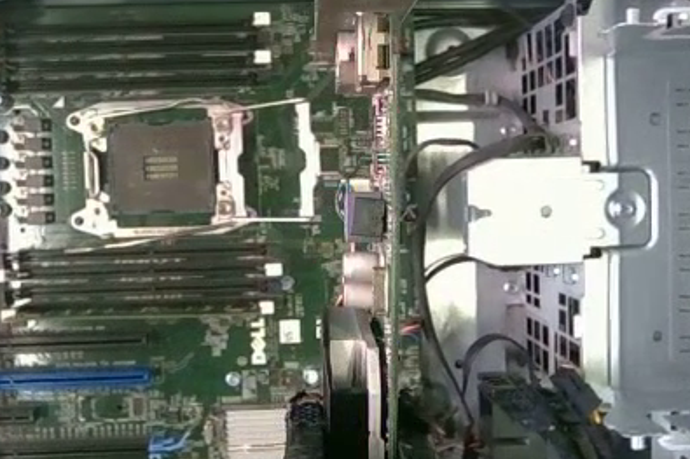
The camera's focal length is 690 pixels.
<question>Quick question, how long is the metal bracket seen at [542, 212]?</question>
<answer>I'd put the metal bracket seen at [542, 212] at 83mm.</answer>
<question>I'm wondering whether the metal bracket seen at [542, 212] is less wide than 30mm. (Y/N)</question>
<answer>N.</answer>
